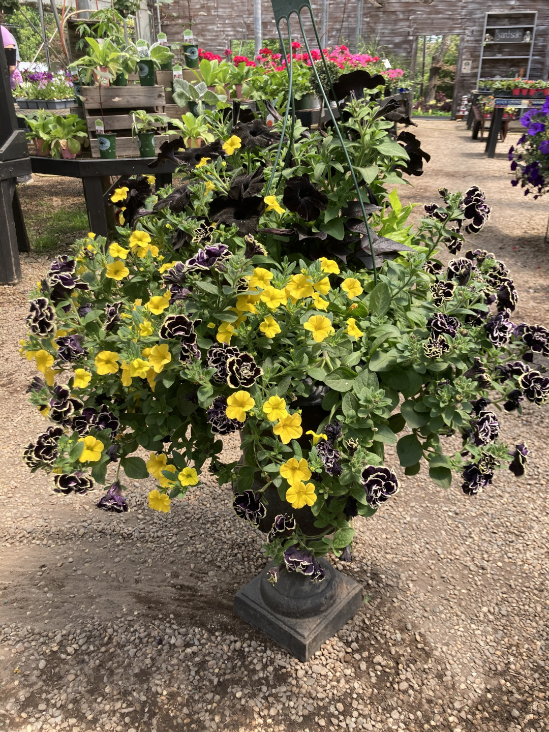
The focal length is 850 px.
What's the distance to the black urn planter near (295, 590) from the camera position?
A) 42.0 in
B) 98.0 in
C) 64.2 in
C
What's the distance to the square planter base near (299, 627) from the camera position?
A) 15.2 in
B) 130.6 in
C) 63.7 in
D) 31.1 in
C
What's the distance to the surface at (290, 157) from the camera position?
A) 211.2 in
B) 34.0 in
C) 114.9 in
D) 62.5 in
D
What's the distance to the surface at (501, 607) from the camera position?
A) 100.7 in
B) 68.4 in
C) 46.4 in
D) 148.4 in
B
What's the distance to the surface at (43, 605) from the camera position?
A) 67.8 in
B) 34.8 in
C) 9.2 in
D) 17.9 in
A
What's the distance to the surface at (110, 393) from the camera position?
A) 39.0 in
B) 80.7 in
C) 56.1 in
C
